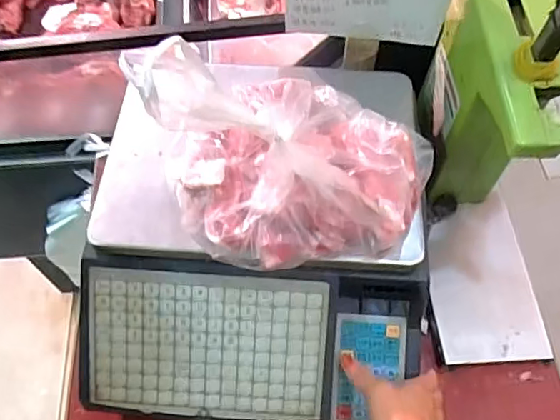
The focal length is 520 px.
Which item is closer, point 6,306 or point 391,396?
point 391,396

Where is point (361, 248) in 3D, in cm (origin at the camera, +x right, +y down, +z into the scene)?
(7.7, 3.6, 49.8)

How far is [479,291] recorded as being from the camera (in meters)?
0.671

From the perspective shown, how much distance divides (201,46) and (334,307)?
649 mm

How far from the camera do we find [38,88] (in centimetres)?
90.6

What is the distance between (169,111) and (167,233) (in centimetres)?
20.3

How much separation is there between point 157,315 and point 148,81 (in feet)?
0.920

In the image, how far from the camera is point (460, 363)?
62.9cm

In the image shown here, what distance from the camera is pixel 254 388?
1.805ft

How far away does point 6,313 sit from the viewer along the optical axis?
1.393 m

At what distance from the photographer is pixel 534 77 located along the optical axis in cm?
48.3

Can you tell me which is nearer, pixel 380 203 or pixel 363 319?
pixel 380 203

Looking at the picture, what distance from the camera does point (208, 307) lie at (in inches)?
21.14

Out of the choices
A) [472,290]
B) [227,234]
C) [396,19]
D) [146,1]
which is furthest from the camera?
[146,1]

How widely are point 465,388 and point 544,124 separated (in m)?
0.334

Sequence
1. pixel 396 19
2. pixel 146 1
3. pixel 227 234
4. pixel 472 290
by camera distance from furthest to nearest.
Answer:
1. pixel 146 1
2. pixel 472 290
3. pixel 396 19
4. pixel 227 234

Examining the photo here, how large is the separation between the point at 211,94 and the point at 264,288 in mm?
223

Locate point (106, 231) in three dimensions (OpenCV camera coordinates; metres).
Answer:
(-0.175, 0.022, 0.525)

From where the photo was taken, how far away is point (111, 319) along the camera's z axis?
0.544 m

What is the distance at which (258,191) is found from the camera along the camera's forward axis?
1.588 ft

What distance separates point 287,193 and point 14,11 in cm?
90.2

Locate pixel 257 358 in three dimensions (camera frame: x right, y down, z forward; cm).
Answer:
(-2.3, 15.4, 54.5)

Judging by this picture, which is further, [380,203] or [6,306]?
[6,306]
